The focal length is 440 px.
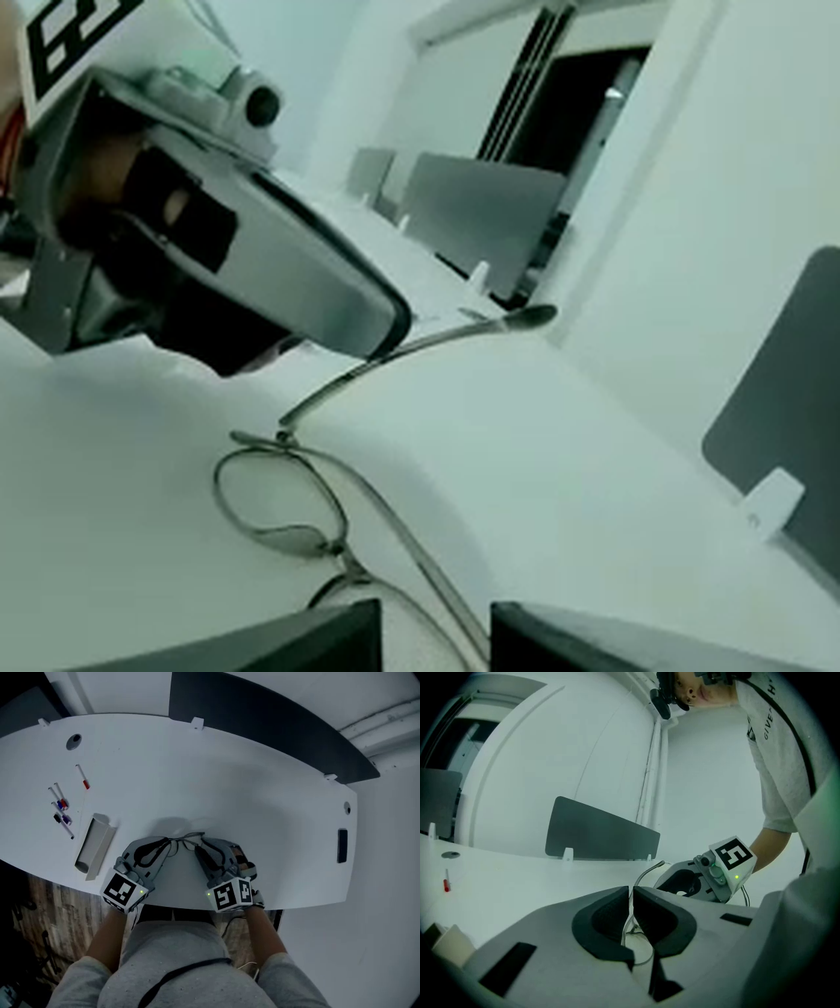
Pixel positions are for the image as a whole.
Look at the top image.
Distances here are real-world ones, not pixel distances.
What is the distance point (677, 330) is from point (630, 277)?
13.5 centimetres

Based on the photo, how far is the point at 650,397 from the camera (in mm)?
603

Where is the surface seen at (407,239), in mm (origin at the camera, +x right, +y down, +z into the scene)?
(-38, -280, 1275)

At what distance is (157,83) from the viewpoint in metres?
0.14

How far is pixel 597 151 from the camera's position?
117.1 centimetres

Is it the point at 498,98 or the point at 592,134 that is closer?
the point at 592,134

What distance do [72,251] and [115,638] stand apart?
13.3 centimetres

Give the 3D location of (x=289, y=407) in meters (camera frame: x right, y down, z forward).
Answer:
(-0.073, 0.039, 0.240)

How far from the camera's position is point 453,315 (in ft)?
2.00

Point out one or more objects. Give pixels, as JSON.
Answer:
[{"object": "glasses", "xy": [281, 497]}]

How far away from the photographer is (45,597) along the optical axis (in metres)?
0.09

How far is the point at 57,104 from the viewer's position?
0.12m

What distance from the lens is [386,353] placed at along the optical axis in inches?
6.07

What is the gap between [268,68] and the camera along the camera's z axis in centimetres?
233.8

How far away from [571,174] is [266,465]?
129.5 centimetres

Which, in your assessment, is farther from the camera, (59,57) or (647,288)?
(647,288)

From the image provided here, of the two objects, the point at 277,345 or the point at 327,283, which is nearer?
the point at 327,283

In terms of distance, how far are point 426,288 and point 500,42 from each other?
59.37 inches
